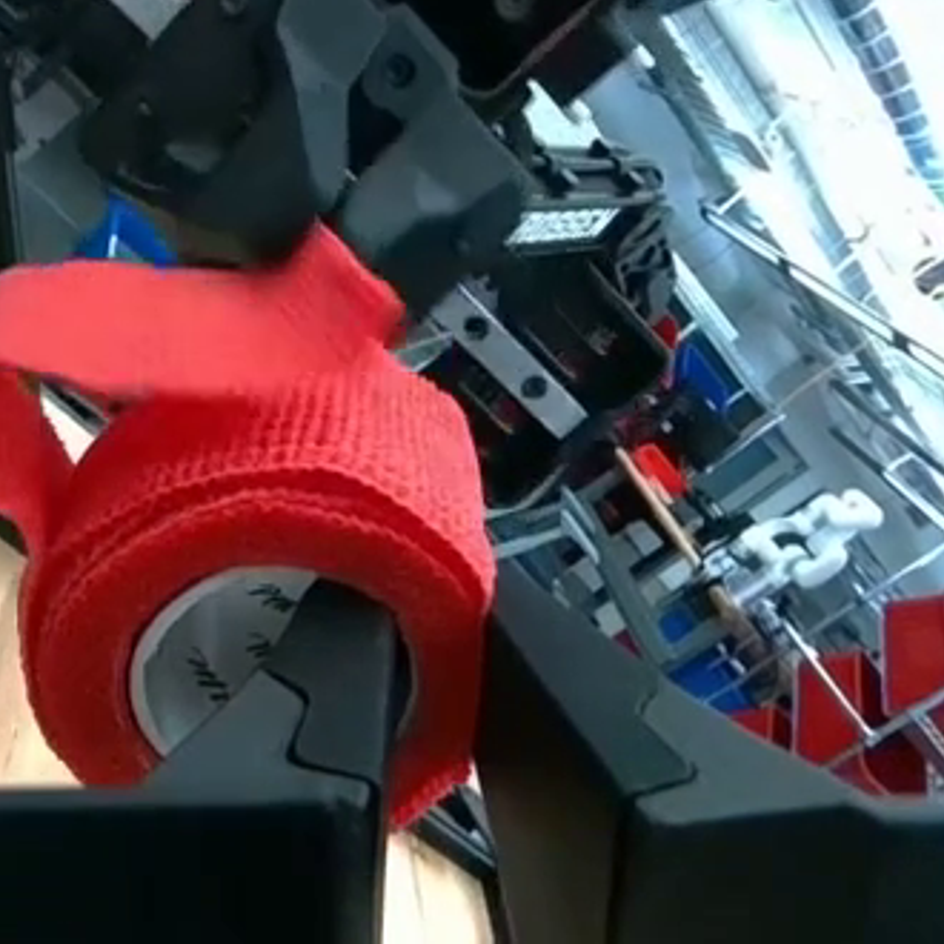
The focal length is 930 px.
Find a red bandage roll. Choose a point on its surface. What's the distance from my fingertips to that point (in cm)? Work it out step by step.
Where the fingertips would meet: at (432, 592), depth ~ 10.9 cm
Red bandage roll: at (276, 473), depth ~ 8.9 cm
Ahead = object depth - fingertip depth = 8.9 - 10.9 = -2.0 cm
Right of the fingertips ~ -1.7 cm
Down from the fingertips ~ -1.5 cm
Total distance = sqrt(ahead**2 + right**2 + down**2) = sqrt((-2.0)**2 + (-1.7)**2 + (-1.5)**2) = 3.0 cm
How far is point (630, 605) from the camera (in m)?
3.639
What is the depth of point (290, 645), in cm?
7.9
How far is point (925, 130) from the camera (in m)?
3.992
